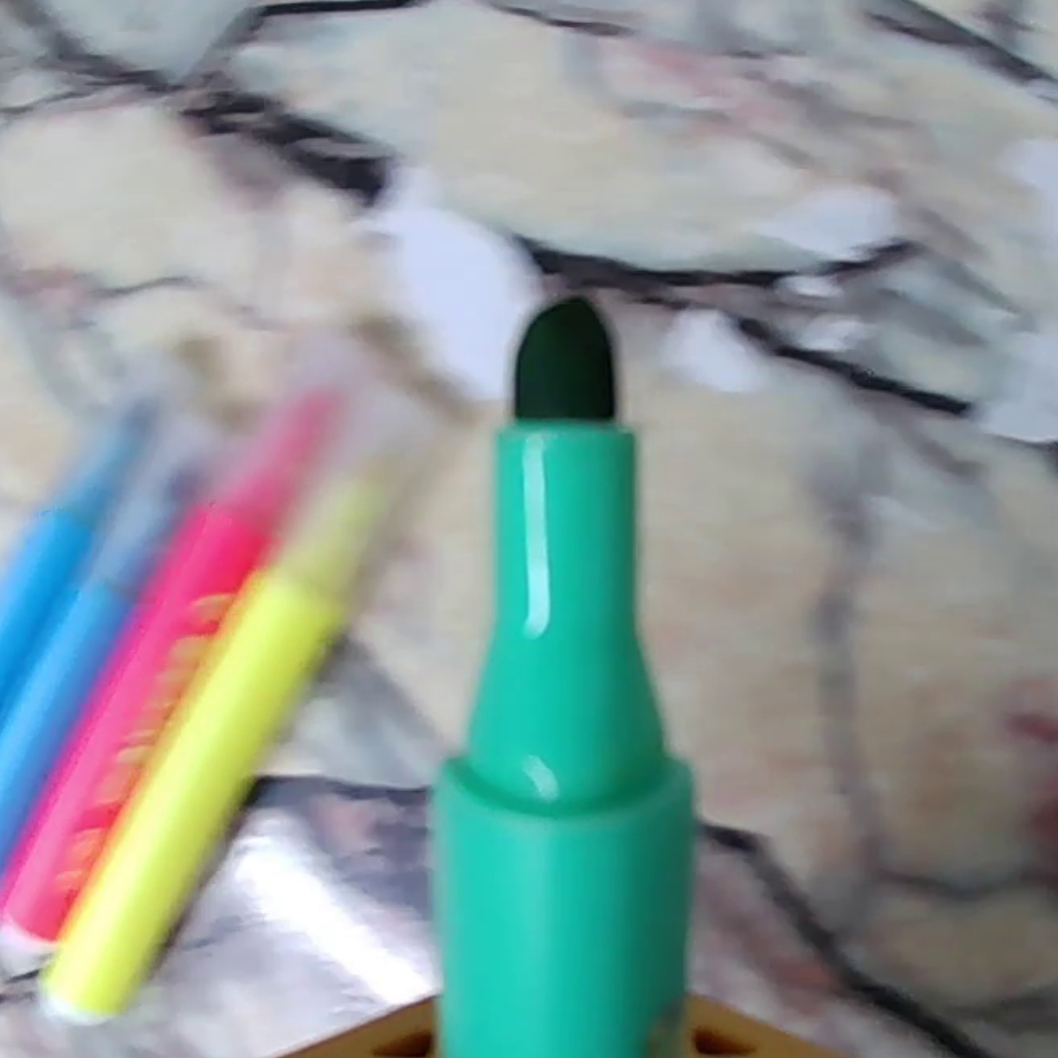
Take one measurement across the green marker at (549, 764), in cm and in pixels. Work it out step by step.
Physical span ≈ 1.3 cm
Edges: (446, 764), (683, 764)
Apparent span = 683 − 446 = 237 px
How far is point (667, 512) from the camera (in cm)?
17.0
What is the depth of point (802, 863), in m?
0.150
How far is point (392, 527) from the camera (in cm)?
18.1
